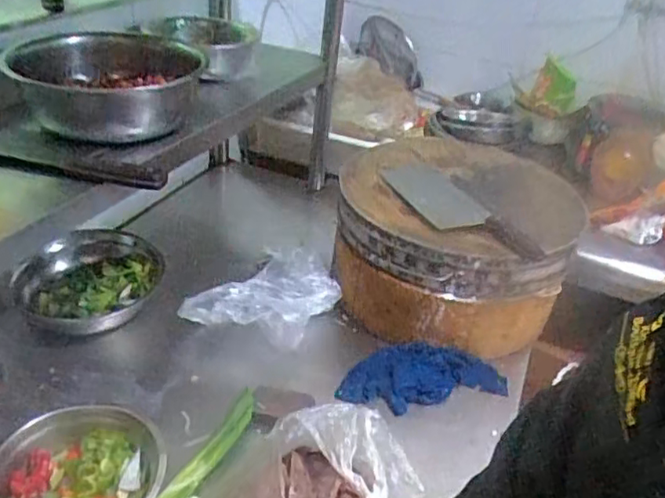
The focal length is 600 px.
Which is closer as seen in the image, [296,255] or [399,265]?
[399,265]

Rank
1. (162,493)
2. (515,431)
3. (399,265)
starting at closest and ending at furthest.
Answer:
(515,431), (162,493), (399,265)

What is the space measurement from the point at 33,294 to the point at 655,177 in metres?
1.723

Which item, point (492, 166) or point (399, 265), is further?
point (492, 166)

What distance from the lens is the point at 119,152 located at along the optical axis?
759mm

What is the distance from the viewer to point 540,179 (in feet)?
3.599

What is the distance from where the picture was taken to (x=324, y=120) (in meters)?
1.859

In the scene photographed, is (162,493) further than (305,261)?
No

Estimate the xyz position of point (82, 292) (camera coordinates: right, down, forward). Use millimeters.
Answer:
(-397, 69, 952)

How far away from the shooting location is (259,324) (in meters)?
0.913

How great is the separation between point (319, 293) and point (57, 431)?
1.466ft

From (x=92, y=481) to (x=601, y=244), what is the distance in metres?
1.261

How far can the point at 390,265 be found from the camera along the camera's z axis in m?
0.930

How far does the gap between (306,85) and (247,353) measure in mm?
876

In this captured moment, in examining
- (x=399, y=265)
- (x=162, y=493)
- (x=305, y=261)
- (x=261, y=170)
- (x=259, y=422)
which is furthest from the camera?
(x=261, y=170)

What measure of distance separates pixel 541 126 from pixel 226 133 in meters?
1.103

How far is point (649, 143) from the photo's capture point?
5.906 feet

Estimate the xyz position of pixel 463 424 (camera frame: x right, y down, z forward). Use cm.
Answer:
(19.3, 25.8, 88.0)

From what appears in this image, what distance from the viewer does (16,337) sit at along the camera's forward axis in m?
0.837

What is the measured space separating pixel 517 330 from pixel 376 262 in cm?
26.5

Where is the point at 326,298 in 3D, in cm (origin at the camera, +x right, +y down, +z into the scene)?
(-1.0, 8.3, 100.5)

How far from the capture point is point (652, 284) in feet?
4.495

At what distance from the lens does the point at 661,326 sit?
0.322m
